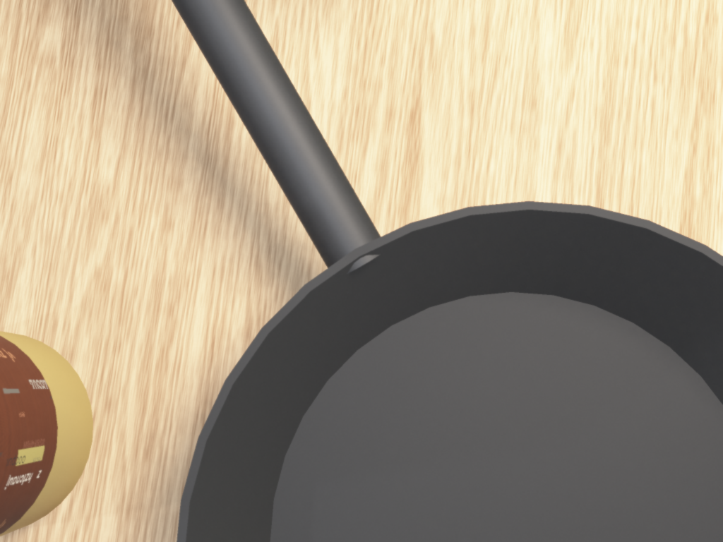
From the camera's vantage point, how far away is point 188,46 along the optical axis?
14.05 inches

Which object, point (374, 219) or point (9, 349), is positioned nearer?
point (9, 349)

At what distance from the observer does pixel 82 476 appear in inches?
13.14

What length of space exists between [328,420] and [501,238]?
0.095 m

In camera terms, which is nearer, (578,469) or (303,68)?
(578,469)

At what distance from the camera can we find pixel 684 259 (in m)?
0.305

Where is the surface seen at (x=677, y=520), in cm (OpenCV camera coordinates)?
(11.8, 9.3, 32.8)

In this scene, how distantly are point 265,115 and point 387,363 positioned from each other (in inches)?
4.13

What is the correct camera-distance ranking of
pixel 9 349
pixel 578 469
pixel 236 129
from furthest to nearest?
1. pixel 236 129
2. pixel 578 469
3. pixel 9 349

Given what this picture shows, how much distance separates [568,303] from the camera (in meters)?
0.339

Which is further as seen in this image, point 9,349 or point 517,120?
point 517,120

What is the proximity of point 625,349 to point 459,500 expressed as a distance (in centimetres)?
8.5

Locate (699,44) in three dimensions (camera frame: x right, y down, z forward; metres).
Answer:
(0.137, -0.092, 0.357)

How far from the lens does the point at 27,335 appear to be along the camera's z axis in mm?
341

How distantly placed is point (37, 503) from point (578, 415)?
0.647 feet

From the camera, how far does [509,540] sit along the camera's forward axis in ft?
1.072

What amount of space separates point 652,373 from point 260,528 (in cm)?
15.8

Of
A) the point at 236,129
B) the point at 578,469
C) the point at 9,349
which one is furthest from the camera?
the point at 236,129

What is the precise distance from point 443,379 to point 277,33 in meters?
0.155

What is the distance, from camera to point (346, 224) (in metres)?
0.300

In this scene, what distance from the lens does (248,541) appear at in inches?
12.41

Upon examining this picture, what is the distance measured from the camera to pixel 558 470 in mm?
330

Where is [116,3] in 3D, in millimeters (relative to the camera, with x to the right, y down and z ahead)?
(-100, -109, 359)
